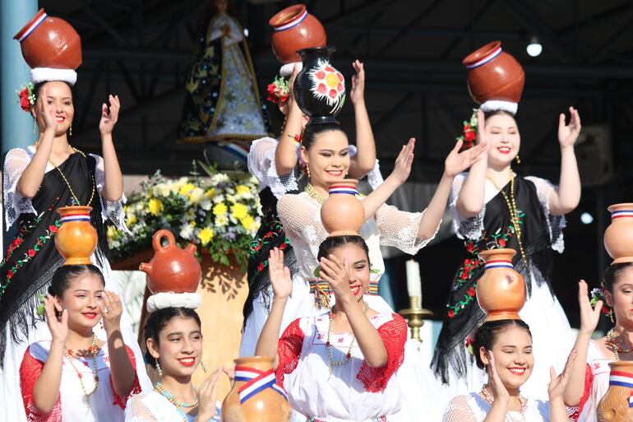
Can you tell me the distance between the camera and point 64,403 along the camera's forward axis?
31.3ft

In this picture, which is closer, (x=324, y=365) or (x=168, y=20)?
(x=324, y=365)

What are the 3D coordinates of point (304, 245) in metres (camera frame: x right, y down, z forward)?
(-0.05, 0.14, 10.83)

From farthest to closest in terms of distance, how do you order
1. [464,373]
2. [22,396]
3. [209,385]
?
[464,373]
[22,396]
[209,385]

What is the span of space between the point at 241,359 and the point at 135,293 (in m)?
6.59

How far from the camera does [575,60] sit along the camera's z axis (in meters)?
25.7

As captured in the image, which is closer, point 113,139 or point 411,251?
point 411,251

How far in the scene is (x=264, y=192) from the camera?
1186cm

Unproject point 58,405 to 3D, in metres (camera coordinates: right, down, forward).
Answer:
(-0.87, 0.66, 9.37)

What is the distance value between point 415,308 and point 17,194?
238 centimetres

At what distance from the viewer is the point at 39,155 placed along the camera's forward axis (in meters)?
10.9

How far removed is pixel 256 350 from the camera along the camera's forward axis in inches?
361

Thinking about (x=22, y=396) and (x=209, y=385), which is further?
(x=22, y=396)

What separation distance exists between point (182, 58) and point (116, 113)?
1372 cm

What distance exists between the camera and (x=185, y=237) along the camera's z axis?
43.4ft

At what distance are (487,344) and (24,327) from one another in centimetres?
254

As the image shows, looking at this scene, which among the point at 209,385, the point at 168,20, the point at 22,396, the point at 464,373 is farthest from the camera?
the point at 168,20

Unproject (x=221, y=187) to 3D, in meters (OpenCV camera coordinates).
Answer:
(-0.46, -0.11, 13.46)

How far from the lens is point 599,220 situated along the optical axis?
27094 millimetres

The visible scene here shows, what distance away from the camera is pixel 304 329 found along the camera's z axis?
9.38m

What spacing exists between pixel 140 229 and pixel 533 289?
8.28 ft

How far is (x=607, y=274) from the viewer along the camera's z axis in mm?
10180

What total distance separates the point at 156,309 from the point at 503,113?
309 centimetres
